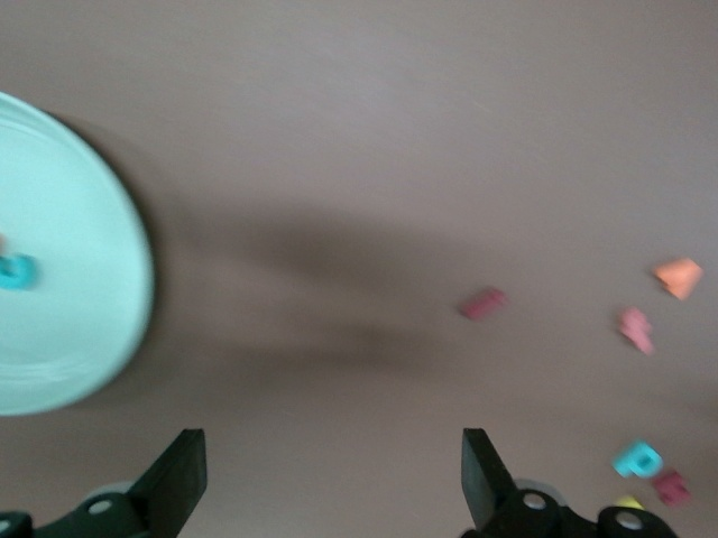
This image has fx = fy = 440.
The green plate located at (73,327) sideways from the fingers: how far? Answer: left: 17.9 cm
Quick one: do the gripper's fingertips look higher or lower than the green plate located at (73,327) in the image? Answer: lower
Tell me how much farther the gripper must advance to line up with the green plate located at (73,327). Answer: 11.9 cm
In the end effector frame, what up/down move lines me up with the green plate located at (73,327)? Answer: up: 1.7 cm
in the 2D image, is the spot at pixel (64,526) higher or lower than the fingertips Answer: lower
